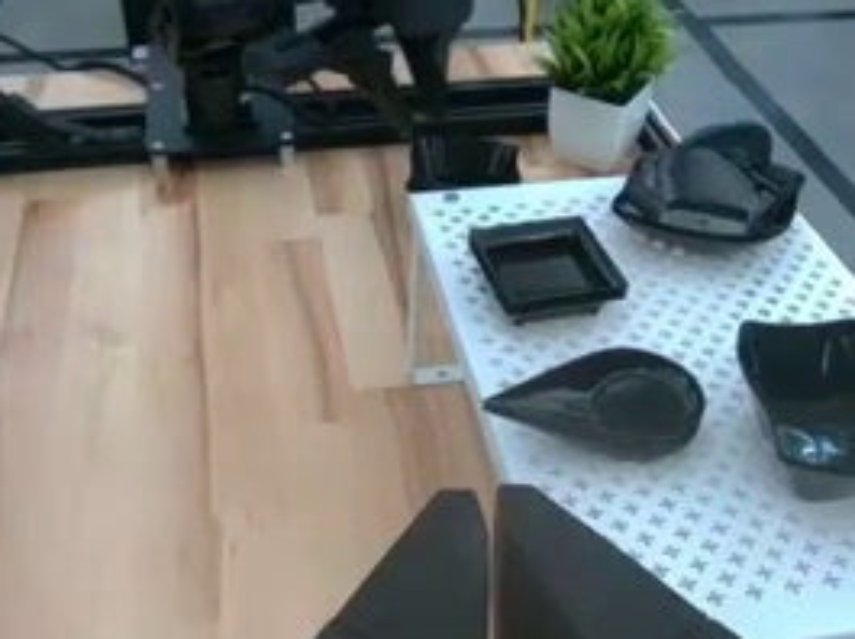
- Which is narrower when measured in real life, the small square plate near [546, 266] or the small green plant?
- The small square plate.
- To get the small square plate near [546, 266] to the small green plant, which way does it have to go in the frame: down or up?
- Up.
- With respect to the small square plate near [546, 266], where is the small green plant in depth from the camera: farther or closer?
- Farther.
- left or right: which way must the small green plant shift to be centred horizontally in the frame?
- Left.
